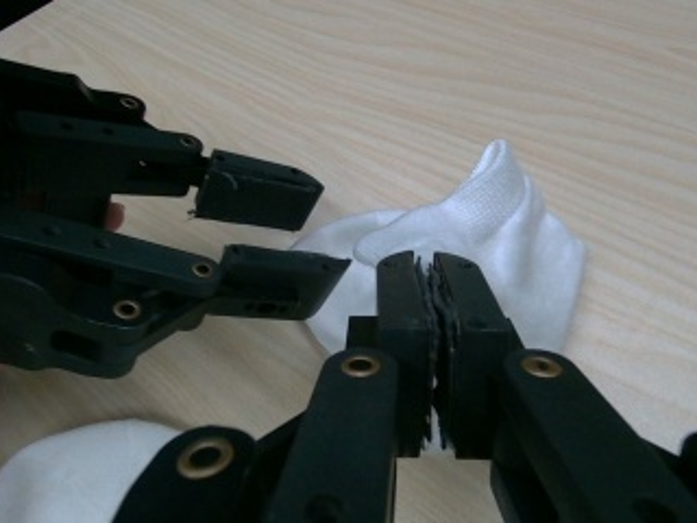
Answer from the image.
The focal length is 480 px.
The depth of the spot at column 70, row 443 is 0.163 metres.
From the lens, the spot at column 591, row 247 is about 0.178 metres away.
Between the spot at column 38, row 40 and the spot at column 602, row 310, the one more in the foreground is the spot at column 602, row 310.
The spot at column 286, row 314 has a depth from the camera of 0.148 metres.
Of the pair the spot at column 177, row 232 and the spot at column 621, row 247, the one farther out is the spot at column 177, row 232.
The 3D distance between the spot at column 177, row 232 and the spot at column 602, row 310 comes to 0.178 metres.
